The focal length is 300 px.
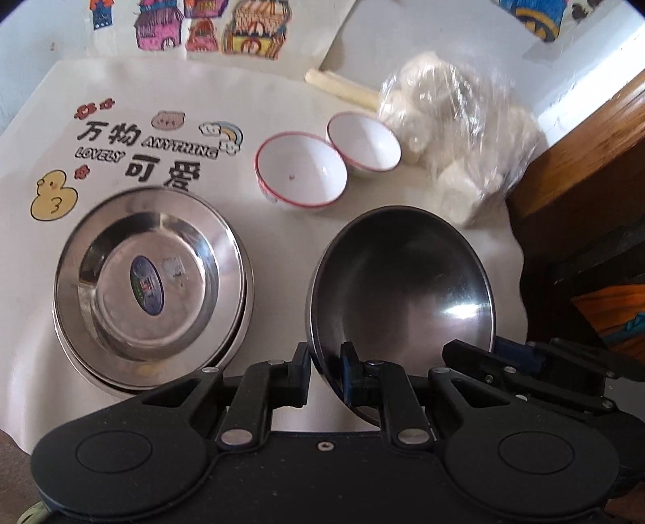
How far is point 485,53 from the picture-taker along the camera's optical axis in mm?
277

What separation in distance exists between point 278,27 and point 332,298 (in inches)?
13.92

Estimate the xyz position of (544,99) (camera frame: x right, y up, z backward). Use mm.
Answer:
(340, 276, -314)

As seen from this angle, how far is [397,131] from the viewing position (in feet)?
1.050

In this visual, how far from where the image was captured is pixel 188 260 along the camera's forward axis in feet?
0.743

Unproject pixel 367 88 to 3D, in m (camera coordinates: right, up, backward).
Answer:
(0.058, 0.262, -0.358)

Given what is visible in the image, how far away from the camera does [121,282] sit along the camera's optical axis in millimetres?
202

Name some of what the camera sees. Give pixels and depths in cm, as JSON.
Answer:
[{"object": "steel bowl", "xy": [403, 290], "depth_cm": 17.3}, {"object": "printed white cloth", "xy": [262, 101], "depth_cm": 32.1}]

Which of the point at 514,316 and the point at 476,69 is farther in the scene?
the point at 514,316

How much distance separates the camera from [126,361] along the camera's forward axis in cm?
17.8

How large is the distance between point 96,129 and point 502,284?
1.754ft

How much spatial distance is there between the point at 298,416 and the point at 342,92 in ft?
1.249

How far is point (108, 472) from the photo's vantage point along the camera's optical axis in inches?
1.51

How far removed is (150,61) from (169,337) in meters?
0.380

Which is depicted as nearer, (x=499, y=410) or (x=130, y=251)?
(x=499, y=410)

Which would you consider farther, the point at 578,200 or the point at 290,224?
the point at 578,200

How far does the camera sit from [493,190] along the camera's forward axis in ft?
0.940

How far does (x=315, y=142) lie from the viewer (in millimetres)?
278
